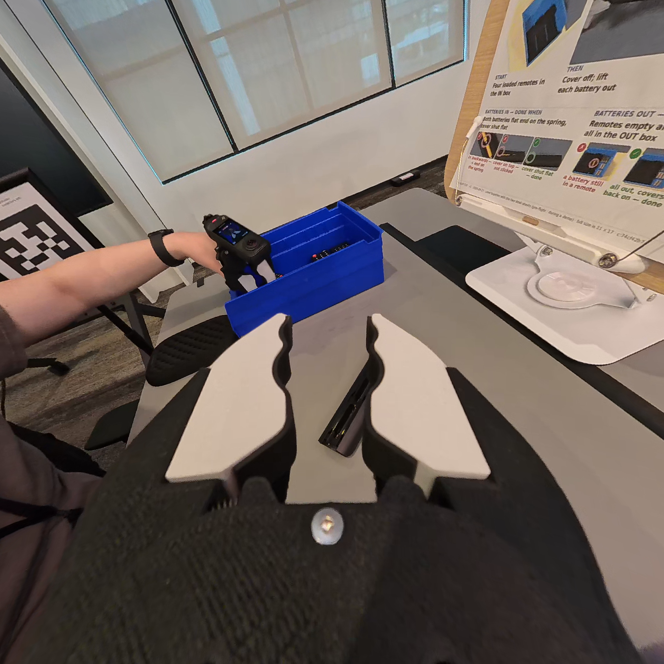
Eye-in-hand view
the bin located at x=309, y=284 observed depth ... 46.3 centimeters
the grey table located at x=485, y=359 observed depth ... 34.9 centimeters
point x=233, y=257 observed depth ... 47.5 centimeters
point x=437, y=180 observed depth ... 269.0 centimeters
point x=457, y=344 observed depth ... 37.7 centimeters
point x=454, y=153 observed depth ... 38.5 centimeters
